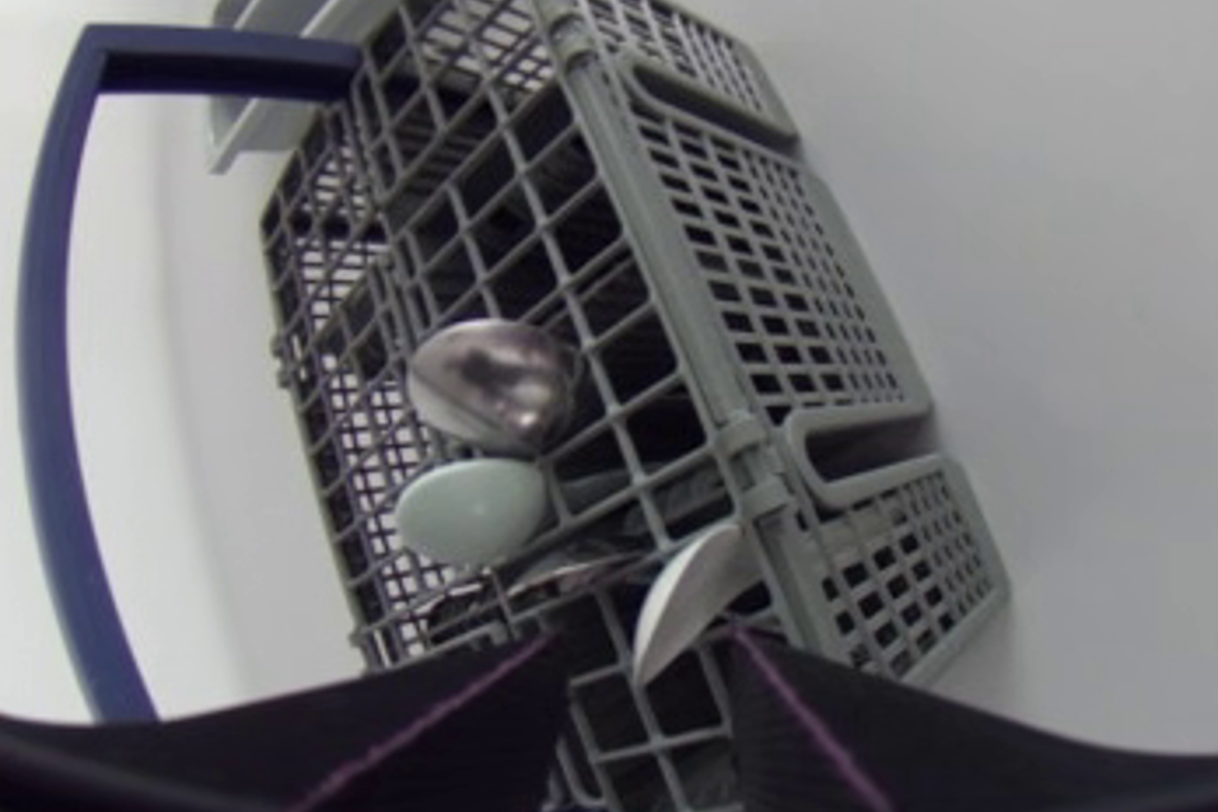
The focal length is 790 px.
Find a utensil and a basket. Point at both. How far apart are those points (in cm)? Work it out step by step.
Utensil: at (488, 365), depth ~ 14.9 cm
Basket: at (544, 180), depth ~ 16.2 cm
Gap across the image ~ 4.2 cm
Depth gap = 16.2 - 14.9 = 1.3 cm
Straight-line distance = sqrt(gap across the image**2 + depth gap**2) = sqrt(4.2**2 + 1.3**2) = 4.4 cm
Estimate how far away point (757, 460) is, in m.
0.14
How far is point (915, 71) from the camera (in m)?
0.23
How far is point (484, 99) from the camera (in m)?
0.17
